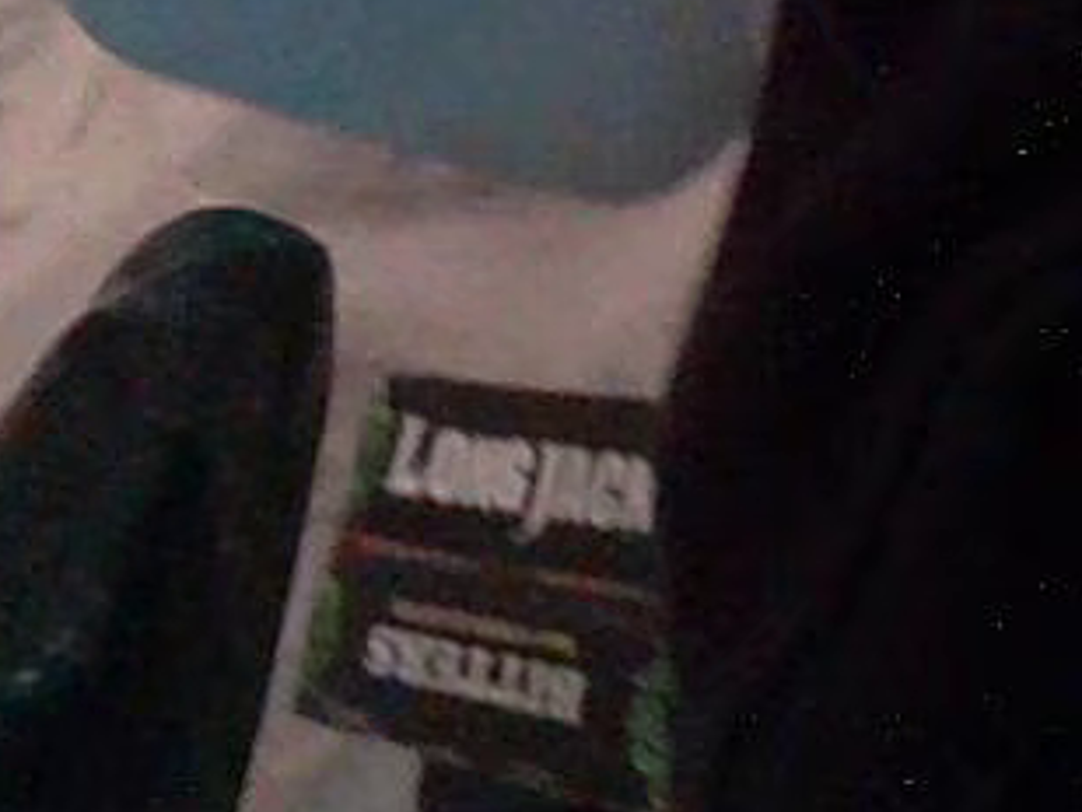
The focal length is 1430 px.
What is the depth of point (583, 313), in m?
0.915
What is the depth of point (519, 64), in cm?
28.6
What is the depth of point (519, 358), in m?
0.929
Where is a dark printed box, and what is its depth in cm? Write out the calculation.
Position in the image: (505, 596)
Edge pixels: (480, 770), (523, 391)
Span in the image = √((523 - 480)² + (770 - 391)²) = 381 px
Physical span ≈ 19.2 cm
Depth = focal length · physical span / span in the image = 1430 · 19.2 / 381 = 72.1 cm
